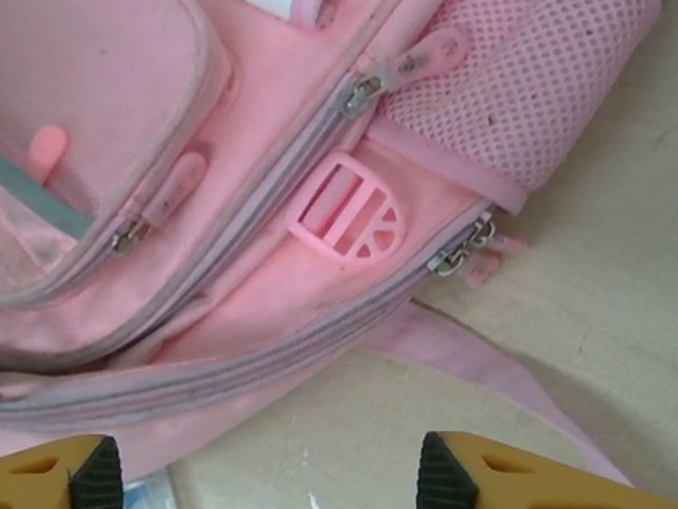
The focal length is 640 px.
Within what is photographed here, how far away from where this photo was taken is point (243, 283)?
224mm

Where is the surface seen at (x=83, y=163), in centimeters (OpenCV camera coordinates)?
(-9.4, -3.4, 22.5)

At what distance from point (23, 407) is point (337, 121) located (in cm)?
14.5

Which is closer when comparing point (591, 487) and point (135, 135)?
point (591, 487)

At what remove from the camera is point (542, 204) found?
9.62 inches

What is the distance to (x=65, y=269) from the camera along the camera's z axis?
212 millimetres

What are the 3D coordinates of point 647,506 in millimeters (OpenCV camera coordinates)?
(34, 28, 75)

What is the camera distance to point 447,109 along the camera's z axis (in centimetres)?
20.4

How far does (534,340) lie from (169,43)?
170 millimetres

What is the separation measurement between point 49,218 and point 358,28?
12.7 centimetres

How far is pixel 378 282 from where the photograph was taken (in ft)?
0.69

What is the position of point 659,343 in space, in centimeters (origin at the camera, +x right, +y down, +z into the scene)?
(10.6, 3.0, 22.4)

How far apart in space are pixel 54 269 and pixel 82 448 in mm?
149

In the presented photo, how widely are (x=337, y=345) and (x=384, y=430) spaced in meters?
0.05

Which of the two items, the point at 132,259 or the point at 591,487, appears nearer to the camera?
the point at 591,487

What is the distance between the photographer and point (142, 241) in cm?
21.9

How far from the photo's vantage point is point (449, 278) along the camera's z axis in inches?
9.91

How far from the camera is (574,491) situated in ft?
0.25

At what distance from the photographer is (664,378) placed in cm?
22.1

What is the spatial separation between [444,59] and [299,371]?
0.11 meters
